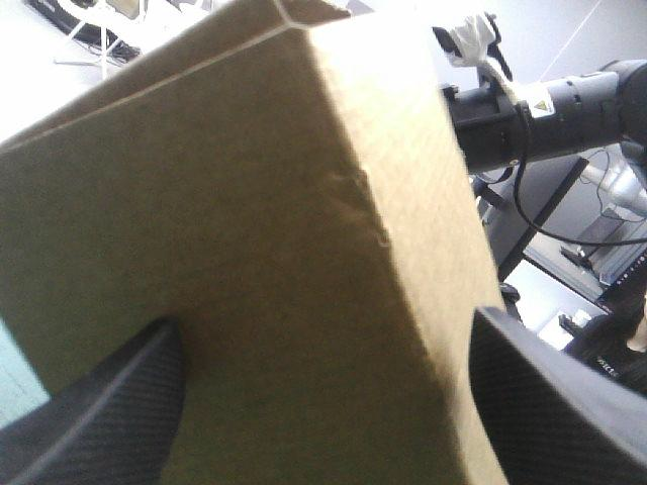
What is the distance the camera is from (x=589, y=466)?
0.232ft

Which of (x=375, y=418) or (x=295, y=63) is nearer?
(x=295, y=63)

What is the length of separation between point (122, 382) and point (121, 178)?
43mm

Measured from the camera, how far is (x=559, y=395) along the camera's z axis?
0.08 metres

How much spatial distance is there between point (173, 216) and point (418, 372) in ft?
0.20

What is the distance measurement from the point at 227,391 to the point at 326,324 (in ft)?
0.11

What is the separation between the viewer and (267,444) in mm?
123

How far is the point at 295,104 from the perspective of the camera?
93mm

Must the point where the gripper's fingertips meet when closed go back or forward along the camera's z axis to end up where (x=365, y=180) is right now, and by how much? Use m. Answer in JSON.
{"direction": "back", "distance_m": 0.024}

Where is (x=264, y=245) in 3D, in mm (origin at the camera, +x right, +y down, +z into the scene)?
(-12, 6, 105)

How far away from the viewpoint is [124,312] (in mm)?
119

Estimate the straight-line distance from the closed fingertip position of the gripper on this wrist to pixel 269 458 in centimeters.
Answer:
3.2

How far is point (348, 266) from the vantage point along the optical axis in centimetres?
10.2

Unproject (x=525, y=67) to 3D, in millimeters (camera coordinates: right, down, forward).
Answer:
(819, -601, 2009)

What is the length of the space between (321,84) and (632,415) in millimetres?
72

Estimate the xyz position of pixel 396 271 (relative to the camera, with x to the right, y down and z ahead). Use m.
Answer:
(0.016, 0.011, 0.101)

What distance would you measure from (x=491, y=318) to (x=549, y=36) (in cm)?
217.0

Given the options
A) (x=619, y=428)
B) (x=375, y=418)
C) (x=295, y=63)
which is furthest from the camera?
(x=375, y=418)

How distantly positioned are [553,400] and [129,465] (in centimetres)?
7.3

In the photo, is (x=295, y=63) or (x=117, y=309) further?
(x=117, y=309)

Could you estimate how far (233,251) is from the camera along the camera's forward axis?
0.11 metres

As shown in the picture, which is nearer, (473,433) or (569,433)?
(569,433)

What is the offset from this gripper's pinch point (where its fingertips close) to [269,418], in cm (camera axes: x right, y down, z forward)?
(-1.4, 1.7, 0.0)

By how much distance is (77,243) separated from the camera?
11.6cm

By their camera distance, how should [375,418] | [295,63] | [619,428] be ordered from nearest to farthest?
[619,428], [295,63], [375,418]

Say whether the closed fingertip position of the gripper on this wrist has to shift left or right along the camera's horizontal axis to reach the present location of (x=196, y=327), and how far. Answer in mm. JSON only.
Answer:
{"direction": "left", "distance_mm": 30}

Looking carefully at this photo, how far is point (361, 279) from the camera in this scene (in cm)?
10.3
